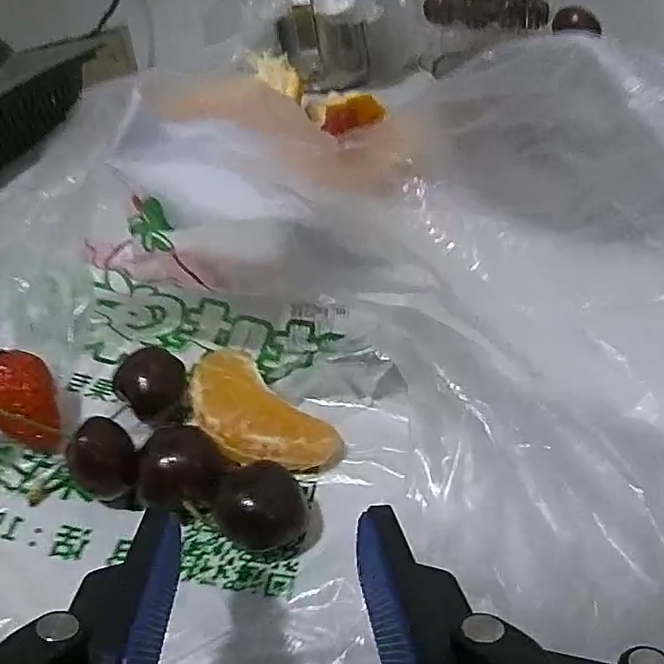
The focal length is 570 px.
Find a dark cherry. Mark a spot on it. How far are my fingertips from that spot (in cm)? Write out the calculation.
Where the fingertips would meet: at (272, 527), depth ≈ 12.9 cm
Dark cherry: at (262, 510), depth ≈ 15.4 cm
Ahead = object depth - fingertip depth = 15.4 - 12.9 = 2.5 cm
Right of the fingertips ≈ -0.3 cm
Down from the fingertips ≈ 0.2 cm
Total distance = √(ahead² + right² + down²) = √(2.5² + (-0.3)² + 0.2²) = 2.5 cm
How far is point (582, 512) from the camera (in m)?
0.143
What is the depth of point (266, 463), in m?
0.163
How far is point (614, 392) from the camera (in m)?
0.179
